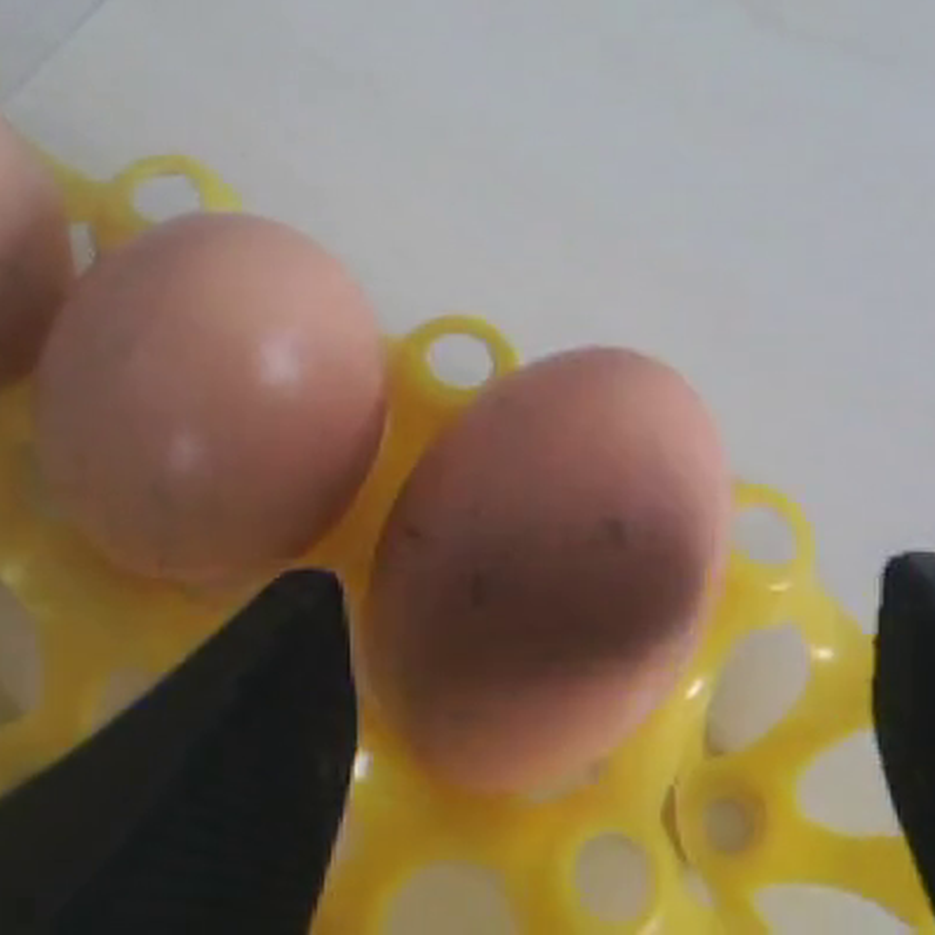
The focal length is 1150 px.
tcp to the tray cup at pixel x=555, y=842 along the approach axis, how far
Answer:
1.6 cm.
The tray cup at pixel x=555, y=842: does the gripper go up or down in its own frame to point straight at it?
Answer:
Down.
